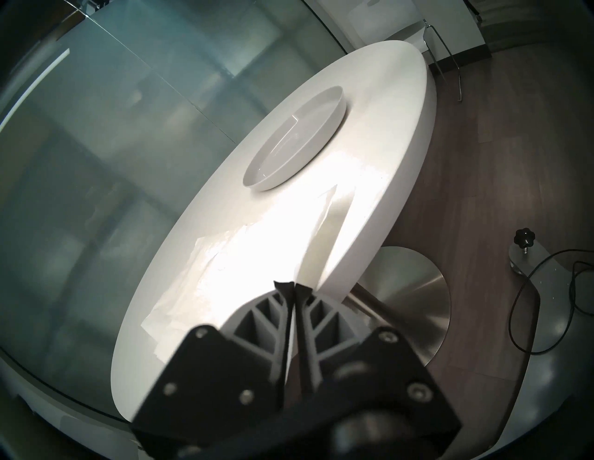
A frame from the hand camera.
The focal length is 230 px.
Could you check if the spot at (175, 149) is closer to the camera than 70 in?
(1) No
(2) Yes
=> (2) Yes
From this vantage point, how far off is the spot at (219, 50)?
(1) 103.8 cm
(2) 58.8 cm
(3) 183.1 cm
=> (1) 103.8 cm
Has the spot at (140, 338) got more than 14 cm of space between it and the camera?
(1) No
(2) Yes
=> (2) Yes
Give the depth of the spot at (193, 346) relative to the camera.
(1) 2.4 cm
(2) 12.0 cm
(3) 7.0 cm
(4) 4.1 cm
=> (3) 7.0 cm
